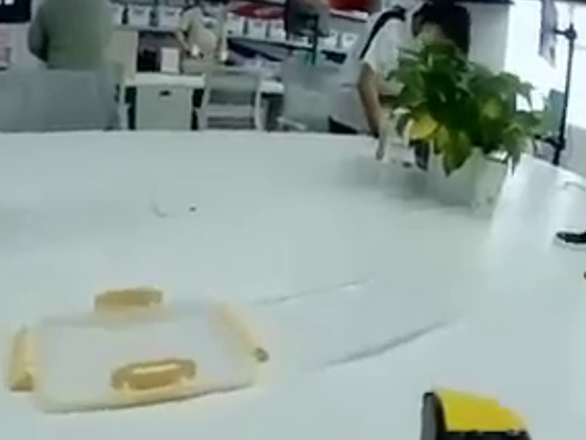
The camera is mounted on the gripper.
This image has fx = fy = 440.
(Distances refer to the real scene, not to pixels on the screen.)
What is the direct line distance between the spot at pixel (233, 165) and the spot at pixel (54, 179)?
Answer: Approx. 378mm.
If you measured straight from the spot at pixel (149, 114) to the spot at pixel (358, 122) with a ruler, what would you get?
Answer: Approx. 1721mm.
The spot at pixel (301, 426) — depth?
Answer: Approx. 289mm.
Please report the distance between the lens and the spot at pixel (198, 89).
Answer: Approx. 3104mm.
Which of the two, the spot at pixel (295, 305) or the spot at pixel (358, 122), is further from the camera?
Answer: The spot at pixel (358, 122).
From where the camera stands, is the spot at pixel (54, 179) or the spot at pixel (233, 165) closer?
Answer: The spot at pixel (54, 179).
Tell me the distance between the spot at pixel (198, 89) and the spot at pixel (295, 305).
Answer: Approx. 2952mm.
